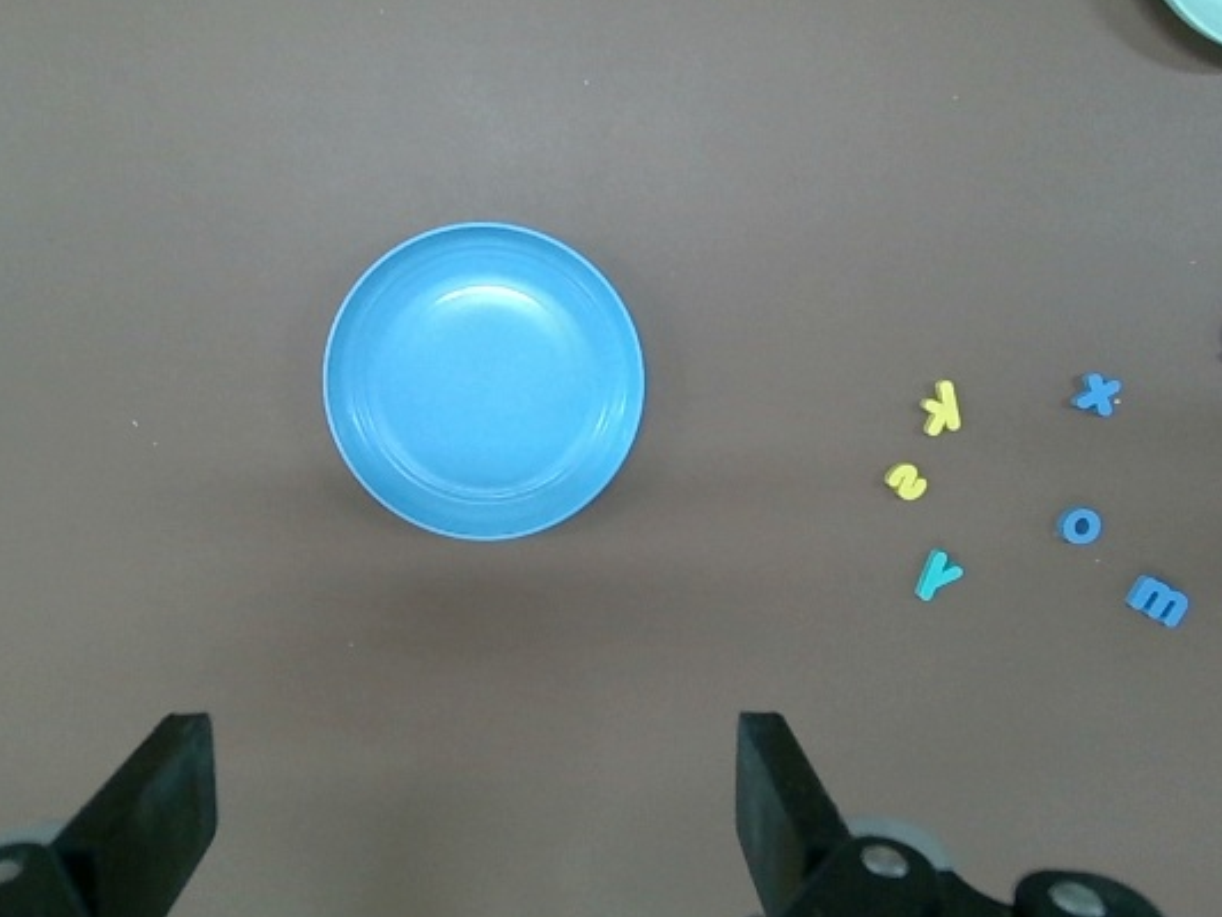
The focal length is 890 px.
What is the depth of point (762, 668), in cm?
60.0
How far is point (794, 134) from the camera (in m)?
0.556
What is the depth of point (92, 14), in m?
0.541
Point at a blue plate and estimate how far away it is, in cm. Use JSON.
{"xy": [487, 381], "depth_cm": 56.5}
